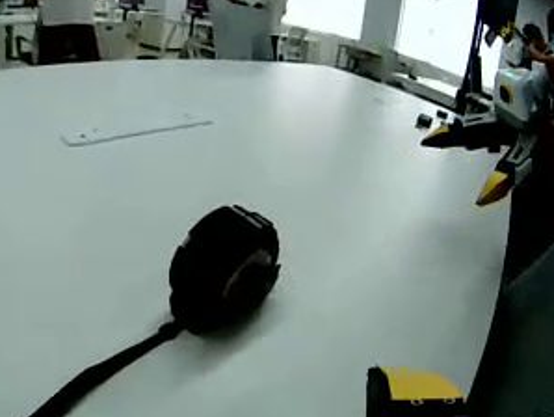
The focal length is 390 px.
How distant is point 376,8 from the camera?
5010 mm

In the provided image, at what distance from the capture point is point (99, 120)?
628mm

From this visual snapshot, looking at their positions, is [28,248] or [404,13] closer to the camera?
[28,248]

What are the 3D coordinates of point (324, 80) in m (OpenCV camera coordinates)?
(0.212, -0.502, 1.541)

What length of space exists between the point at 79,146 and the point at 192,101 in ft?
1.24

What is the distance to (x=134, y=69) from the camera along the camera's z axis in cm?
104.9

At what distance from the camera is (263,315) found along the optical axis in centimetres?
32.3

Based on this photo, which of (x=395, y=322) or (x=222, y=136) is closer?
(x=395, y=322)

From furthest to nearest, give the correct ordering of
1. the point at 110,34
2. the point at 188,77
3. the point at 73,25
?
the point at 110,34, the point at 73,25, the point at 188,77

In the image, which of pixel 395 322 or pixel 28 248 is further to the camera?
pixel 395 322

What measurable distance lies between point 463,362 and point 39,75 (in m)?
1.04

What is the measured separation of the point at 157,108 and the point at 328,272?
52.1 cm

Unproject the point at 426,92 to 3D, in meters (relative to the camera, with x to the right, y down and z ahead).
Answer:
(1.268, -0.881, 2.957)

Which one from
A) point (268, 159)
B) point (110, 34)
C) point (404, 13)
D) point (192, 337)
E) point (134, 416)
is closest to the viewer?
point (134, 416)

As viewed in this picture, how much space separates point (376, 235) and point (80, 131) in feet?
1.55

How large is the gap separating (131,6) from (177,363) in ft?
13.42

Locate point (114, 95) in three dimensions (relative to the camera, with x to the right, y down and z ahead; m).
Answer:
(-0.341, -0.243, 0.768)

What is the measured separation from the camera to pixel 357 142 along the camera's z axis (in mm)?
857

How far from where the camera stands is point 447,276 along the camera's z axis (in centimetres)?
45.2

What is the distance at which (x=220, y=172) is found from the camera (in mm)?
547

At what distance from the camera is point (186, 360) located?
0.855 ft

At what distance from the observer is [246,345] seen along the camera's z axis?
0.29 meters

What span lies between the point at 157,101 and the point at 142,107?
0.222 feet
